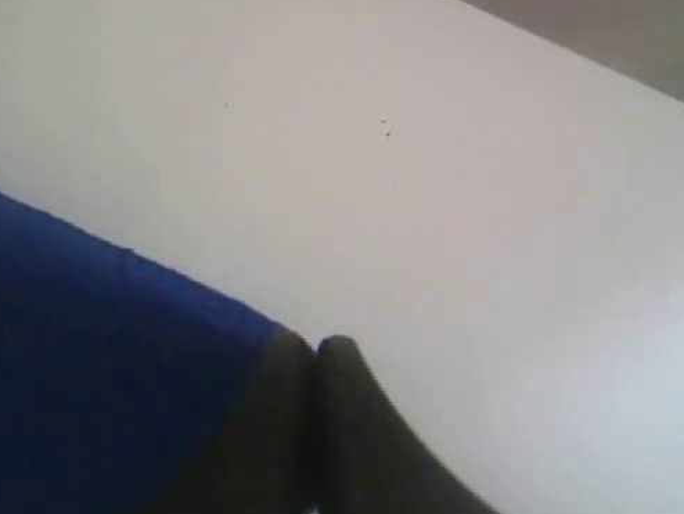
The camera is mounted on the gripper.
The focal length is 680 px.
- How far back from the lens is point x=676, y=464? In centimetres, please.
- 22.5 centimetres
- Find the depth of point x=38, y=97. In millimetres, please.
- 222 millimetres
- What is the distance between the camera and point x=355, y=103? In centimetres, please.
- 25.7 centimetres
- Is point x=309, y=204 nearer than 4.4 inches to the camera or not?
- No
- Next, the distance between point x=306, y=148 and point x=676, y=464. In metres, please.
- 0.156 metres
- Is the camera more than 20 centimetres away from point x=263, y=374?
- No
